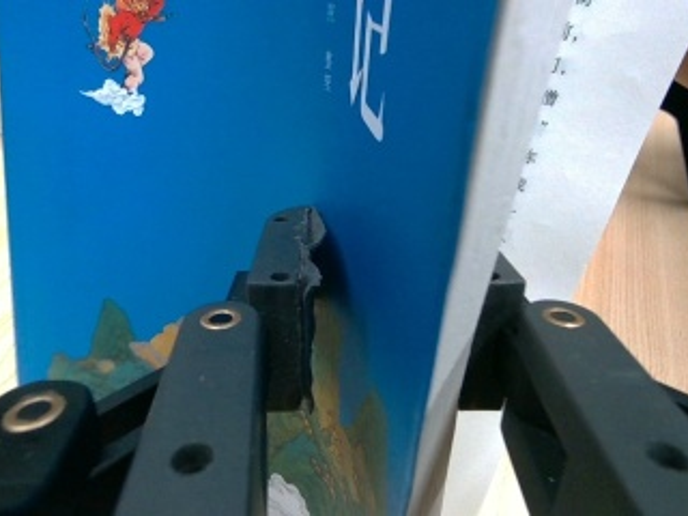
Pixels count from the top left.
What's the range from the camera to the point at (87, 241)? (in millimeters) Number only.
155
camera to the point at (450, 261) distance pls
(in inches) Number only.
2.5
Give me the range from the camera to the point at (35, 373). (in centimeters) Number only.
17.4
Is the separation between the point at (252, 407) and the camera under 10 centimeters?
Yes.
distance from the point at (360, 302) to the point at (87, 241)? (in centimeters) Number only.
11.2
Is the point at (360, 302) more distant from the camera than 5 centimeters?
Yes.
